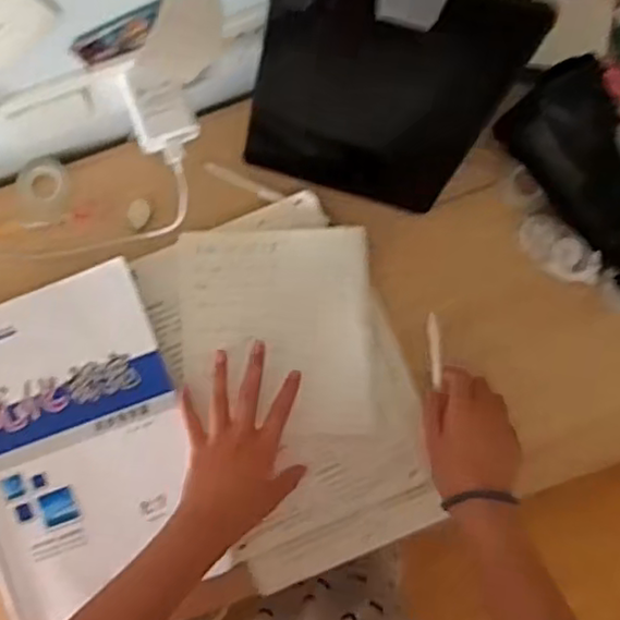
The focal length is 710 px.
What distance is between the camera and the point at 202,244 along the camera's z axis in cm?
66.0

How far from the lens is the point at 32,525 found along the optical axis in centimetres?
61.2

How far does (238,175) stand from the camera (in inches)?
26.92

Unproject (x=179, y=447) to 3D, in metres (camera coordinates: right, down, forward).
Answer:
(-0.118, 0.123, 0.624)

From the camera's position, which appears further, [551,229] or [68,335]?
[551,229]

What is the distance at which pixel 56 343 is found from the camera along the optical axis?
2.045 feet

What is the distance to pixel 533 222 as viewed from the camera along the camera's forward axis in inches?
27.77

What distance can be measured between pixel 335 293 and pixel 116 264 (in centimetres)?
20.0

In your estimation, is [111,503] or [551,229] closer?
[111,503]

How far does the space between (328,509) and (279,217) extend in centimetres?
27.2

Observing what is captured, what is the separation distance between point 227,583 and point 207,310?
25.7cm

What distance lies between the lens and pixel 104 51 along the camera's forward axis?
0.527m

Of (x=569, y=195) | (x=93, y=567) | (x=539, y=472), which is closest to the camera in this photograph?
(x=93, y=567)

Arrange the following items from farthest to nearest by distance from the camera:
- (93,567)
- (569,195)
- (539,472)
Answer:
(539,472) → (569,195) → (93,567)

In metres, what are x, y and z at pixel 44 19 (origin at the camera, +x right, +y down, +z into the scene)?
(-0.169, -0.184, 0.452)

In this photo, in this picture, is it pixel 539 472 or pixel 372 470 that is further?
pixel 539 472

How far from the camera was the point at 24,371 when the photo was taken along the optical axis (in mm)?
623

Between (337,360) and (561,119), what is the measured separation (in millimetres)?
290

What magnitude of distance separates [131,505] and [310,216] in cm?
31.1

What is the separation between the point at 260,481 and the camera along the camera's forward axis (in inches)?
22.73

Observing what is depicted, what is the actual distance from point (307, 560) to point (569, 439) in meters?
0.305

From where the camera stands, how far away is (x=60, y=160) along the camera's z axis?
2.178 ft

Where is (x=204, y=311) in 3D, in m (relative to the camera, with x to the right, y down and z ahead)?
(-0.098, 0.002, 0.651)
